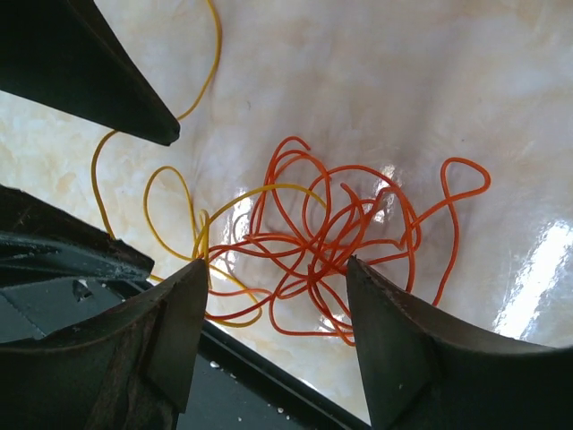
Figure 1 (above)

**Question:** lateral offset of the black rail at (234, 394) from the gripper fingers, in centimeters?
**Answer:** 2.6 cm to the left.

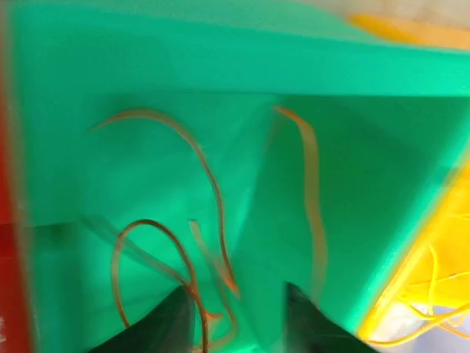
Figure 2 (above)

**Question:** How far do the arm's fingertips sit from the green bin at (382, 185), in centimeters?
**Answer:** 6.5 cm.

